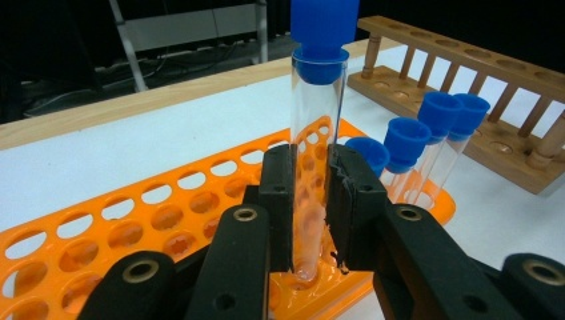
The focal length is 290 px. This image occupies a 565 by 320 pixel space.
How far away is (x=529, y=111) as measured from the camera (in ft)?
1.14

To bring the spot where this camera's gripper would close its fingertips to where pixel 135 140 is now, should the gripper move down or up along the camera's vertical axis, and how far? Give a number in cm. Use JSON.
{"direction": "up", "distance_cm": 2.8}

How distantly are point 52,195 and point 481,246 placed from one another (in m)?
0.34

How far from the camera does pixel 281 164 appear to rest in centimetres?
8.6

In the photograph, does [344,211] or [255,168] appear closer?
[344,211]

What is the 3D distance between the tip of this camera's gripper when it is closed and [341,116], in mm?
237

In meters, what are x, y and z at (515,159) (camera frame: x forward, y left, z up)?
(0.259, -0.210, 0.001)

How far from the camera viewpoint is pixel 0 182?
0.25 metres

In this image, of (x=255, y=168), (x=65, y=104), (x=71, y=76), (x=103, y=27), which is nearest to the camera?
(x=255, y=168)

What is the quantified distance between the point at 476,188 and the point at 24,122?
503 mm

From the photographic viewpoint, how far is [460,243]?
210mm

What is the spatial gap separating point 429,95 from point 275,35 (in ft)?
7.82

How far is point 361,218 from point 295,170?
22mm

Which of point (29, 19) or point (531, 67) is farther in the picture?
point (29, 19)

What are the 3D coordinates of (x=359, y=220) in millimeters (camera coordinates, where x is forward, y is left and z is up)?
(75, -20, -15)

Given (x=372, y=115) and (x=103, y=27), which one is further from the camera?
(x=103, y=27)

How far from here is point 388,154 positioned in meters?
0.09

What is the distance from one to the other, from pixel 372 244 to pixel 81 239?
0.15 meters

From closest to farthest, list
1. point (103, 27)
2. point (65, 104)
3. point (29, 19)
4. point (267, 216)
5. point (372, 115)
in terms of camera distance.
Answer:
point (267, 216), point (372, 115), point (29, 19), point (65, 104), point (103, 27)

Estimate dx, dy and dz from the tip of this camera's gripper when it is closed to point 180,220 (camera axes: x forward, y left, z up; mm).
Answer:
(55, 69, -27)

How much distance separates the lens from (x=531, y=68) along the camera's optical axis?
239mm

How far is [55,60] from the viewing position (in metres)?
1.39

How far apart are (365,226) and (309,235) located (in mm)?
23

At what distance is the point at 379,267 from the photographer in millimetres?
76

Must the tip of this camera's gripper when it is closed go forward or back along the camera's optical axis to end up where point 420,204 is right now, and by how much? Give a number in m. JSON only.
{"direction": "forward", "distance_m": 0.057}

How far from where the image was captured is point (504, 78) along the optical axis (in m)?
0.24

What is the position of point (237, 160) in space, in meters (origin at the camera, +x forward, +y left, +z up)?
(0.202, 0.031, 0.000)
